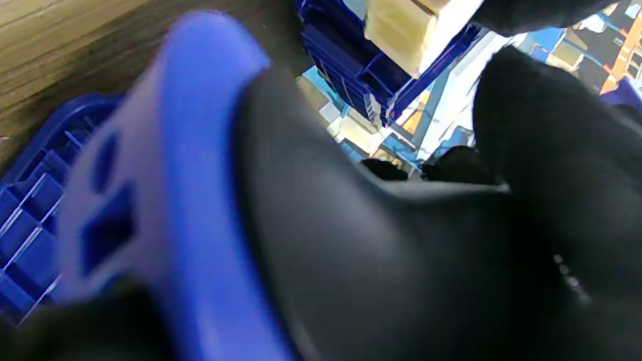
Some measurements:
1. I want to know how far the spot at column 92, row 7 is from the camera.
25.2 cm
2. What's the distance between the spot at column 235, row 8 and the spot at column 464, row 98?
50.1 cm
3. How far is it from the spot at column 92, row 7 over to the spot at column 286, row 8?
23.4 cm
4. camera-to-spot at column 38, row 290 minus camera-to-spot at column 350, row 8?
-12.2 cm
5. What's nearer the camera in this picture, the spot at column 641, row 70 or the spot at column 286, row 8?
the spot at column 286, row 8
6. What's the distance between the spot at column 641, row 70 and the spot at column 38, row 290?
107.0 cm
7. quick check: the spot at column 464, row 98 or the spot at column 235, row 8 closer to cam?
the spot at column 235, row 8
